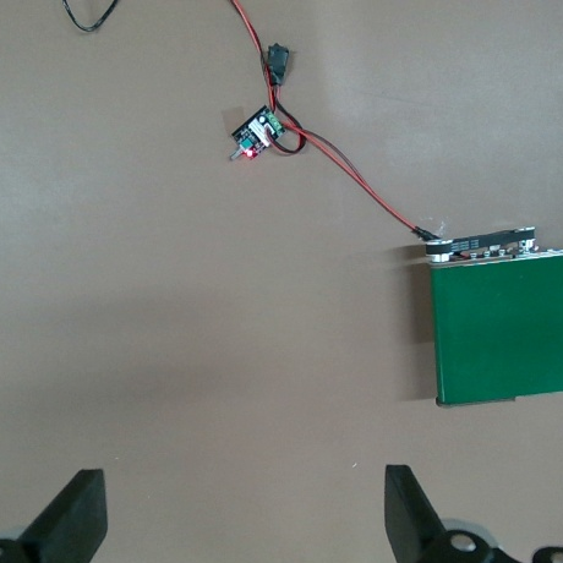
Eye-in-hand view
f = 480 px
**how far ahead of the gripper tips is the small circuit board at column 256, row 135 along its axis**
approx. 36.5 cm

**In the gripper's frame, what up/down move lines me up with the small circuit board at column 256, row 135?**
20.8 cm up

